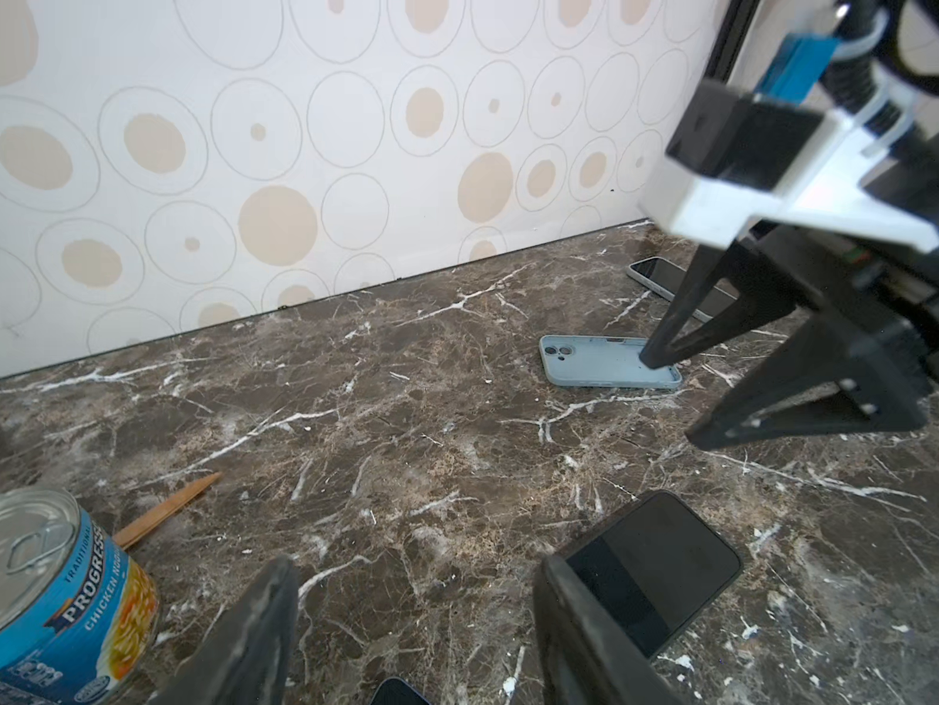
Considering only the image, should the blue-labelled tin can at 18,608 be slid left or right to align with the gripper?

right

Relative to the gripper, is the black phone case at 621,512 positioned on the left or the right in this image?

right

Is the black phone case at 621,512 sitting left or right of the thin wooden stick at 175,505 in the photo?

right

Which way, closer to the camera or farther from it, must the blue-labelled tin can at 18,608 be carried to arrive at the black phone case at 621,512?

farther

The thin wooden stick at 175,505 is where the blue-labelled tin can at 18,608 needs to go. Does it have to move closer to the camera or farther from the camera?

farther

